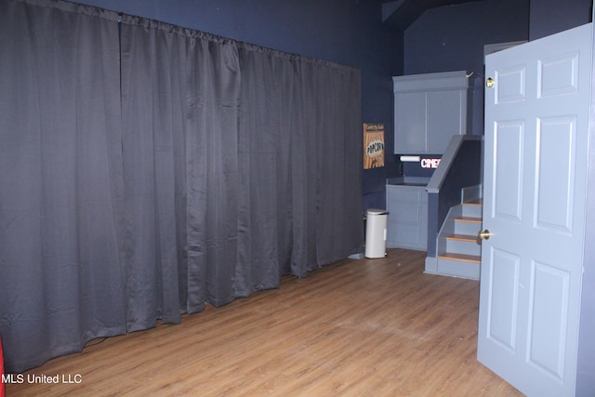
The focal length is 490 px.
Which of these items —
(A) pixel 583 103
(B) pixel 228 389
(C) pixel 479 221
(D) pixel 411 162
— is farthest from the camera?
(D) pixel 411 162

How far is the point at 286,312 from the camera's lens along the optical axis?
4.14m

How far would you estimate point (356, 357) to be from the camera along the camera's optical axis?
128 inches

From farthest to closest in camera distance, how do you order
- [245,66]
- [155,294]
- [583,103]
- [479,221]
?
1. [479,221]
2. [245,66]
3. [155,294]
4. [583,103]

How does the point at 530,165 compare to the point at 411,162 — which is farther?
the point at 411,162

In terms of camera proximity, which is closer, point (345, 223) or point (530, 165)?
point (530, 165)

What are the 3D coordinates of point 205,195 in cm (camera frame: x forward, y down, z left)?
(400, -2, 75)

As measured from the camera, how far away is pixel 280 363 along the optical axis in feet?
10.4

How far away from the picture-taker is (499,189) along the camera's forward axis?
2.90 meters

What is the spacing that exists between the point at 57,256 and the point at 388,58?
5.41 meters

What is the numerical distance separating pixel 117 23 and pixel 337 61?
3.05 meters

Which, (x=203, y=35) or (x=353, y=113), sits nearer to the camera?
(x=203, y=35)

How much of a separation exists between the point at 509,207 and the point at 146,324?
2641mm

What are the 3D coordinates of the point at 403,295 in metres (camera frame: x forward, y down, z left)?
(4.63, 0.92, -1.02)

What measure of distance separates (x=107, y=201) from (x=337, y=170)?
2.97 metres

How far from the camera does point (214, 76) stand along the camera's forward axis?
13.4 ft

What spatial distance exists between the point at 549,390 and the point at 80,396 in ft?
8.28

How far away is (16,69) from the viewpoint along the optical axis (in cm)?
286

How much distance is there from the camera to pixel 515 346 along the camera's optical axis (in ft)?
9.16

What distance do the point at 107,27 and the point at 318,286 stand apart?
9.89 feet

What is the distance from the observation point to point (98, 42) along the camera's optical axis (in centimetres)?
325

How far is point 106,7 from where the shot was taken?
3.35m

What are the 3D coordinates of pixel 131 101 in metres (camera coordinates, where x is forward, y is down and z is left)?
(3.47, -0.69, 1.19)
